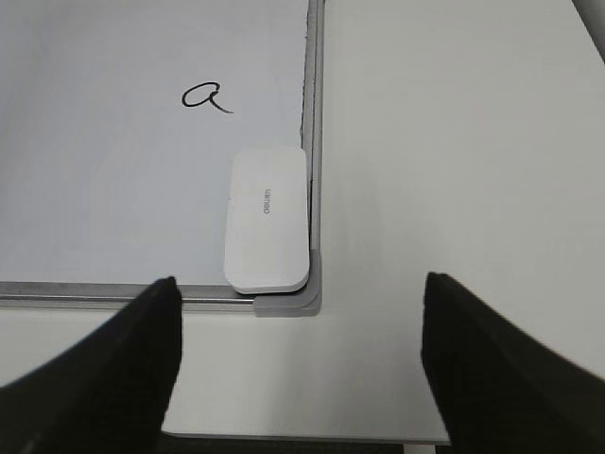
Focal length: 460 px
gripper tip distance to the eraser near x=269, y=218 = 22.8 centimetres
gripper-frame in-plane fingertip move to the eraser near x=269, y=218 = left 1.9 centimetres, then down 7.6 centimetres
